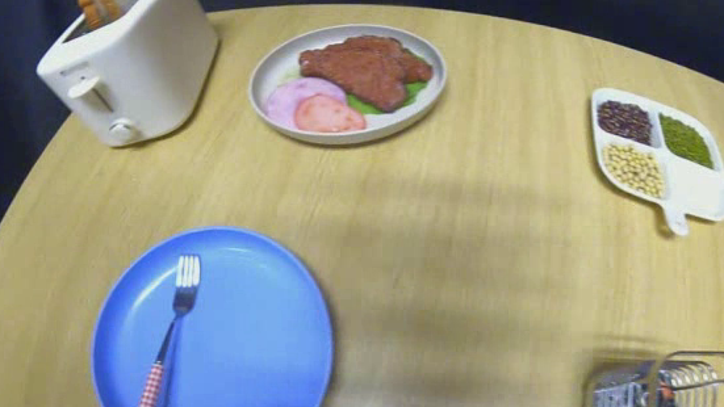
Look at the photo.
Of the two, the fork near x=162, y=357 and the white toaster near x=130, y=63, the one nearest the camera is the fork.
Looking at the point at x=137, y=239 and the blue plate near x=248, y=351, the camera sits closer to the blue plate near x=248, y=351.
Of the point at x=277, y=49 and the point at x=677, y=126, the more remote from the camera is the point at x=277, y=49.
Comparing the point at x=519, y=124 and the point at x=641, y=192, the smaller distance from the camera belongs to the point at x=641, y=192.
